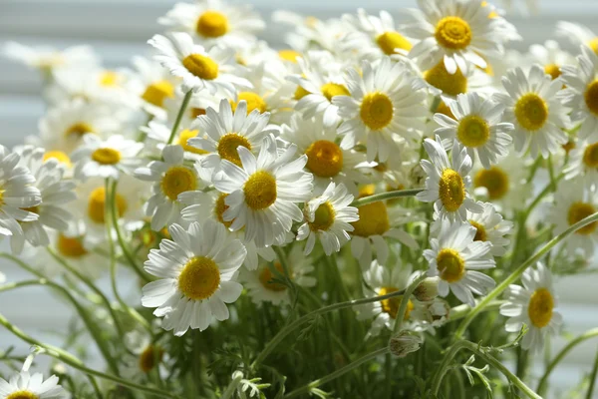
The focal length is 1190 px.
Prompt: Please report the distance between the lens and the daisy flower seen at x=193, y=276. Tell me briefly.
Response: Roughly 0.331 metres from the viewpoint.

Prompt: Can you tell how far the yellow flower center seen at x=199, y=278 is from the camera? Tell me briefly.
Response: Estimated at 0.331 metres.

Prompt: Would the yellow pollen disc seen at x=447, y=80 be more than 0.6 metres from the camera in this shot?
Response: no

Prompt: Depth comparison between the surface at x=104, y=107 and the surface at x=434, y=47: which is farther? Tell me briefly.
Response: Probably the surface at x=104, y=107.

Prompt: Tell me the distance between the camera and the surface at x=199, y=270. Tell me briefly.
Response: 0.331 metres or so.

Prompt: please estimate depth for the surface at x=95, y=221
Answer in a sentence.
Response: That's 0.421 metres.

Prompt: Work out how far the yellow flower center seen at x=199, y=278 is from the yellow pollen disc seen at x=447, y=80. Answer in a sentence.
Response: My estimate is 0.103 metres.

